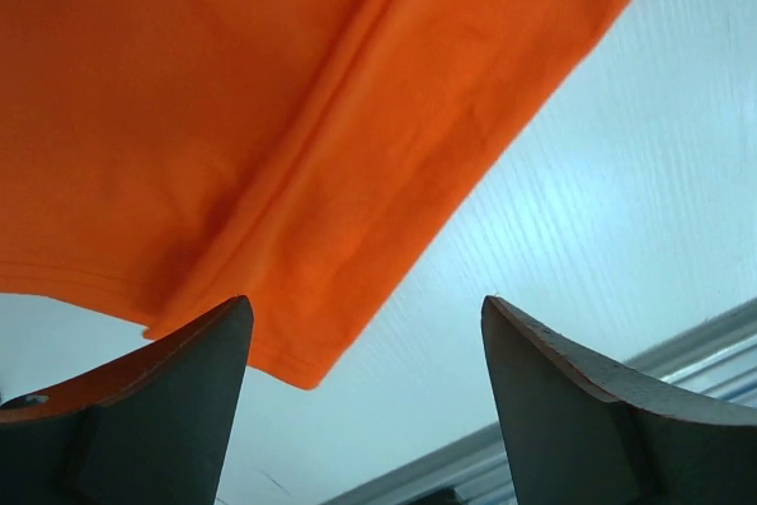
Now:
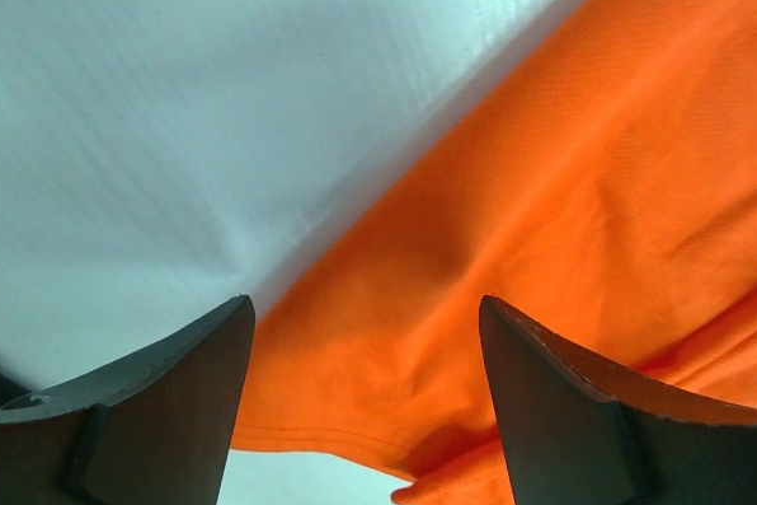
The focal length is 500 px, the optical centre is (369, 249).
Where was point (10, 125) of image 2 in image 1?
out of view
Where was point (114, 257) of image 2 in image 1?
out of view
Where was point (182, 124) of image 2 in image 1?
out of view
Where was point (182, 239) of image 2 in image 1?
out of view
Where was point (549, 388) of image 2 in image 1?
on the gripper
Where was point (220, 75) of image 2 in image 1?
out of view
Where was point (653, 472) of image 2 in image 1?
on the gripper
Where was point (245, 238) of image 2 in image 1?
out of view
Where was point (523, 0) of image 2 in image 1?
out of view
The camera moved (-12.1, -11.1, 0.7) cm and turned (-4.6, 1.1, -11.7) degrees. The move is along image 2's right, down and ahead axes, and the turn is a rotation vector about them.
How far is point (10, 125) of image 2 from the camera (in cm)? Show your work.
Match in image 1: out of view, so can't triangulate
Estimated depth ≈ 12.2 cm
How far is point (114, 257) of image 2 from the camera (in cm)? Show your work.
Match in image 1: out of view, so can't triangulate
Estimated depth ≈ 15.1 cm
